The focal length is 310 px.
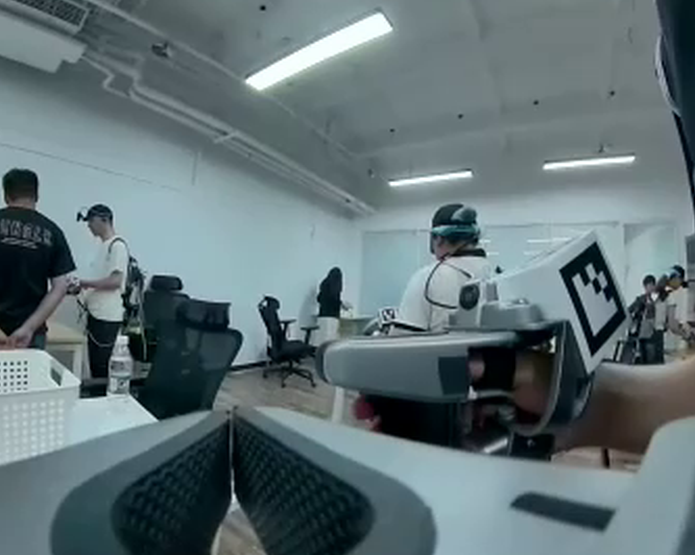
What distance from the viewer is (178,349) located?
1.532 metres

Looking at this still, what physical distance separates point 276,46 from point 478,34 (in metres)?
2.171

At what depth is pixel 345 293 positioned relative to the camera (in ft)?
20.124

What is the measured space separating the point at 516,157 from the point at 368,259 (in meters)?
3.248

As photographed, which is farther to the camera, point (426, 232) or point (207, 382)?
point (426, 232)

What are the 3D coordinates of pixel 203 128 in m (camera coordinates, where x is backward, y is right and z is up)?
(-2.828, -1.414, 1.582)

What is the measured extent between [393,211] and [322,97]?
2823 mm

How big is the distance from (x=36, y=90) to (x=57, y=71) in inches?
12.00

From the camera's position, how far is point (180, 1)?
1.971m

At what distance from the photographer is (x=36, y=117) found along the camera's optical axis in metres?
1.621

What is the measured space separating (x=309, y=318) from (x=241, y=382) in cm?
197.2

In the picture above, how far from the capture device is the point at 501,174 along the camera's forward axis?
5549 millimetres

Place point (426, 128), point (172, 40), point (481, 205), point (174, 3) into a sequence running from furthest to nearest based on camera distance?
point (481, 205)
point (426, 128)
point (174, 3)
point (172, 40)

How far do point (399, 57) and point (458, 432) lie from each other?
406.9cm

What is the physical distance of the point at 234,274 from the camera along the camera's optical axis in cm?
382.7

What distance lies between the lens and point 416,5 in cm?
252.2

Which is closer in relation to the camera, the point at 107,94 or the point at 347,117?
the point at 107,94

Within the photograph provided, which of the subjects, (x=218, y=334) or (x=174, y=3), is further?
(x=174, y=3)

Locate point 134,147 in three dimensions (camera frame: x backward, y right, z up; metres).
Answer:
(-2.538, -2.089, 1.362)

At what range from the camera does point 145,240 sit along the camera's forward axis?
2.713 m

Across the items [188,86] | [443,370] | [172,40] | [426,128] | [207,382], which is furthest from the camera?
[426,128]

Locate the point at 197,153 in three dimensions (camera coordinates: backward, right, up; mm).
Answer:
(-3248, -1698, 1493)

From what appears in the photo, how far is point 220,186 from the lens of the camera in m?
3.580
